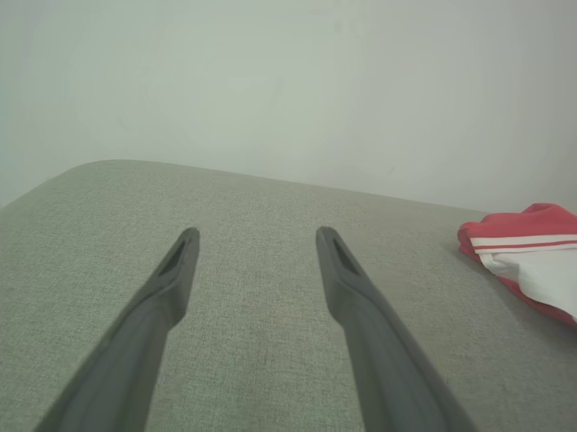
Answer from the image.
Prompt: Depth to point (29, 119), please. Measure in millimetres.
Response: 556 mm

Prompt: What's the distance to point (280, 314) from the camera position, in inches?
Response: 9.2 in

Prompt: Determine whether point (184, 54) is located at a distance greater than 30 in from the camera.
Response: no

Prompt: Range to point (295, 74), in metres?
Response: 0.571 m

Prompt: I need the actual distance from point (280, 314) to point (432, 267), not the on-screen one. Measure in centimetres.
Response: 18.5 cm

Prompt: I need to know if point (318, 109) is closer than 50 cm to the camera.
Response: no

